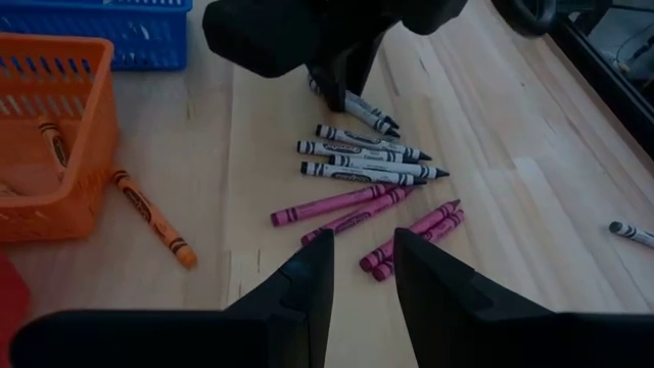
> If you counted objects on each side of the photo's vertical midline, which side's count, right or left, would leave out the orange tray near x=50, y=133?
Right.
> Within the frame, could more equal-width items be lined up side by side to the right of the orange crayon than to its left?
Yes.
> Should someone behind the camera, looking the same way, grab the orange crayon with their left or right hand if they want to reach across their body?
Right.
